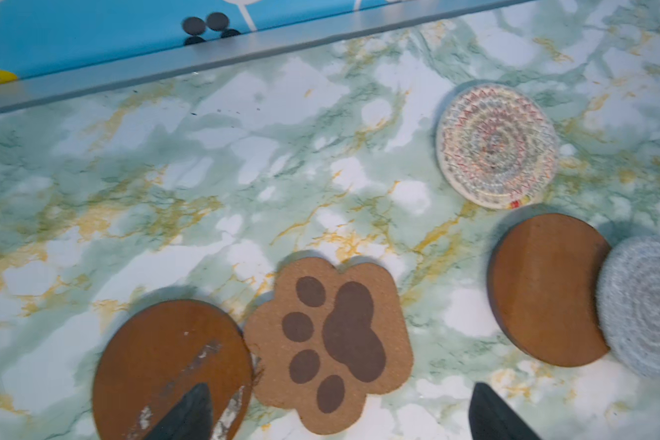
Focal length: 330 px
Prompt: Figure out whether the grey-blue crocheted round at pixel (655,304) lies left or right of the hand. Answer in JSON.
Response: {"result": "right"}

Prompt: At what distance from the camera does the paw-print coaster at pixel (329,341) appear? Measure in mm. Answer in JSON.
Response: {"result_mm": 253}

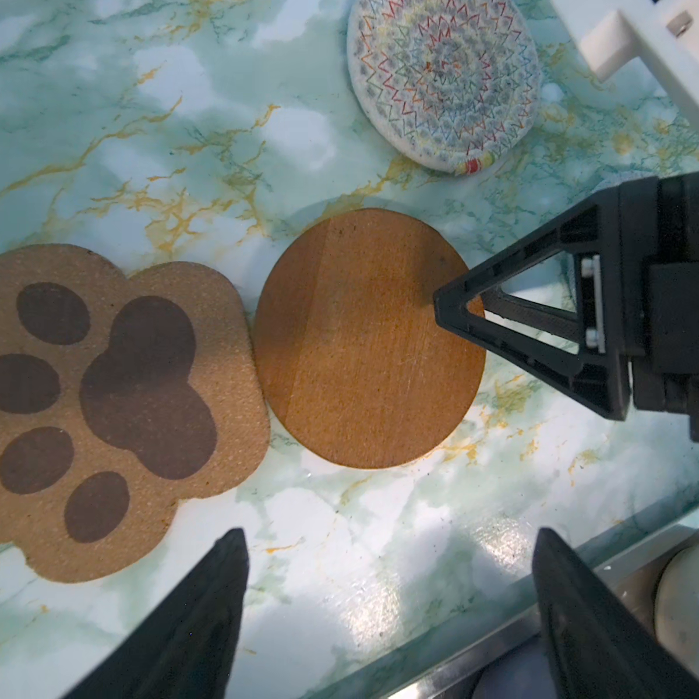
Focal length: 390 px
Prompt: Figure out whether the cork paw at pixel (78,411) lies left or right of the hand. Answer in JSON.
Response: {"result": "left"}

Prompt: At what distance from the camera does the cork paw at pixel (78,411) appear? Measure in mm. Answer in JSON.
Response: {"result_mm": 151}

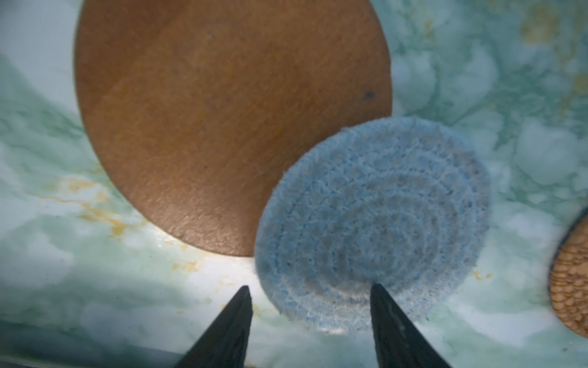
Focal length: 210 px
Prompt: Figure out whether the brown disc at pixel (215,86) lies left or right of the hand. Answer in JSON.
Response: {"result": "left"}

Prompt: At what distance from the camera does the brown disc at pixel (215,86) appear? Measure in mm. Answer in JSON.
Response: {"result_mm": 73}

